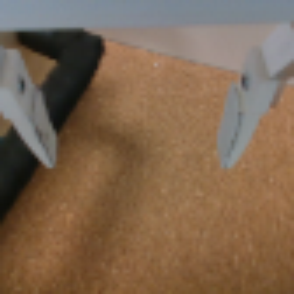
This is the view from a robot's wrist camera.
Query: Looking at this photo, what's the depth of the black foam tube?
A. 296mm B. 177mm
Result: A
